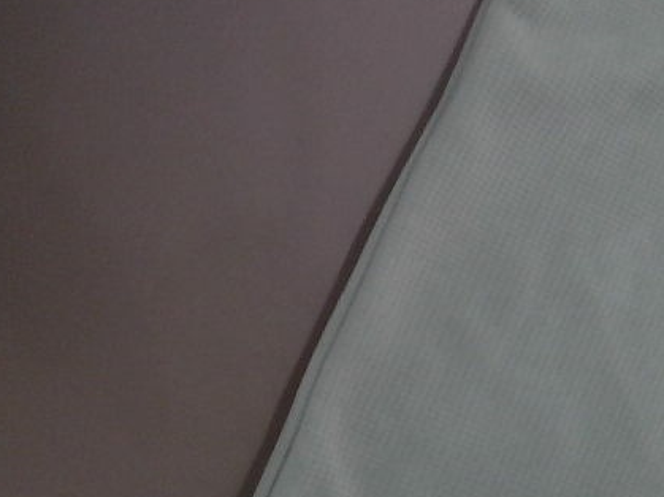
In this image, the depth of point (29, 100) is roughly 7.2 inches.
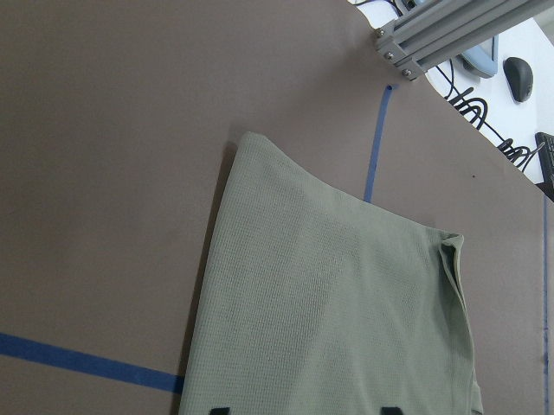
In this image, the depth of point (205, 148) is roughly 11.9 inches.
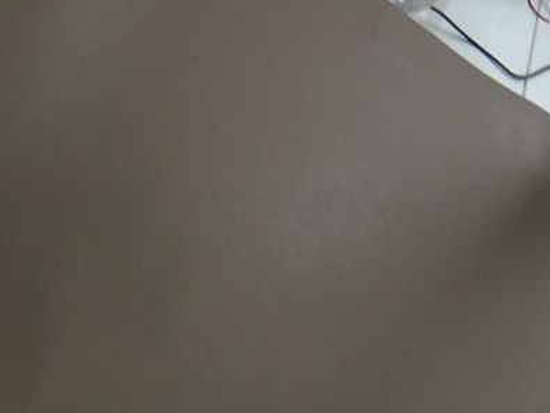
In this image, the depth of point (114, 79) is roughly 11.1 inches.
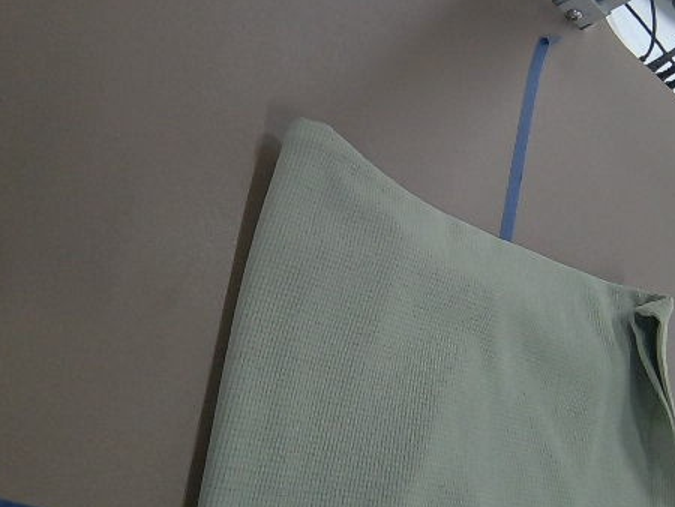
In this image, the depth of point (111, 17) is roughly 11.2 inches.
